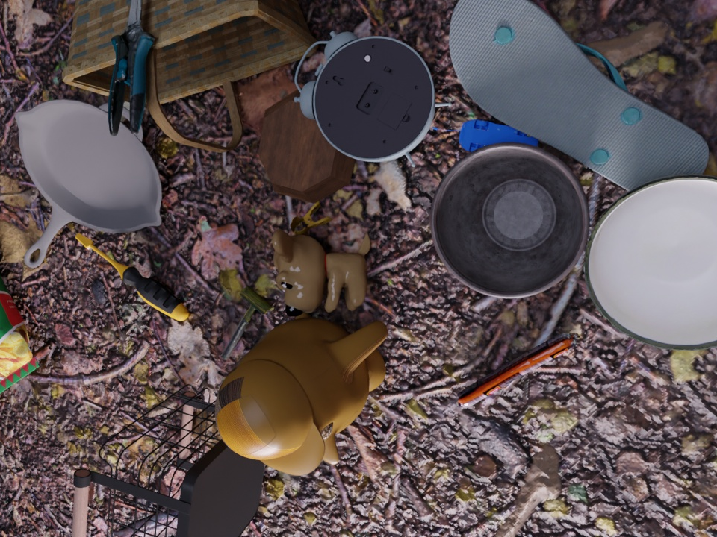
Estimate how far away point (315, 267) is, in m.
0.709
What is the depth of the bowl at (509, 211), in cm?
66.3
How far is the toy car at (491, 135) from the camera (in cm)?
69.0
